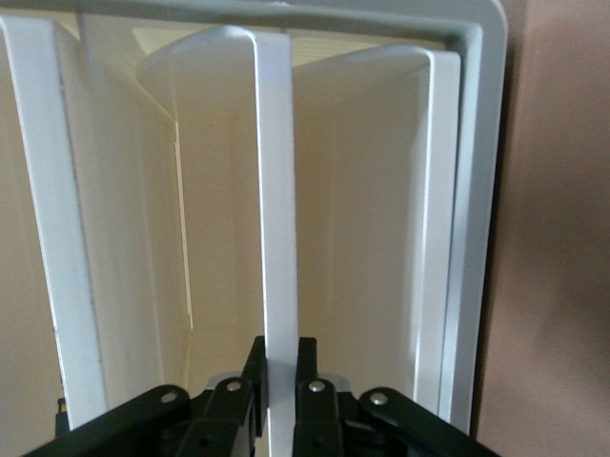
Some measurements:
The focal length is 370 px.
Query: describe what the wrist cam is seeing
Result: A pale plastic unit with upright white dividers fills most of the view, framed by a grey rounded edge. Black jaws come in from the bottom, one on each side of the middle divider. There's a plain brownish surface off to the right.
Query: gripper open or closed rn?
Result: It's partly open, with the two jaws apart on either side of a white upright panel.
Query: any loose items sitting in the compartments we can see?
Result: No, the visible parts of the compartments look empty.
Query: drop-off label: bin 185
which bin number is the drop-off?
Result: The drop-off is bin 185.
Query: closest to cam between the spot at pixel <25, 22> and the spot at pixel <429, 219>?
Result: the spot at pixel <25, 22>
